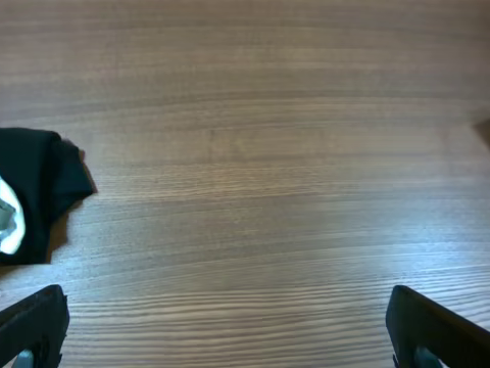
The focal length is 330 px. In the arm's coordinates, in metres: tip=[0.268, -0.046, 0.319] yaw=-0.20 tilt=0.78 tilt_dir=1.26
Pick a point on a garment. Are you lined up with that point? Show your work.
Garment: at (36, 158)
Going straight down, the gripper lands at: (200, 294)
Gap right in the picture ~ -0.196 m
Gap up in the picture ~ 0.146 m
Picture right, in the arm's axes = (cos(yaw), sin(yaw)) = (cos(-0.20), sin(-0.20)) = (0.980, -0.199)
Picture up, in the arm's axes = (-sin(yaw), cos(yaw)) = (0.199, 0.980)
Move = gap right * picture right + gap up * picture up = -0.196 * (0.980, -0.199) + 0.146 * (0.199, 0.980) = (-0.163, 0.182) m
Target = tip + move = (0.268, -0.046) + (-0.163, 0.182) = (0.105, 0.136) m
Distance to move = sqrt((-0.163)**2 + 0.182**2) = 0.244 m
Lined up (within 0.02 m)? 0.244 >= 0.02, so no
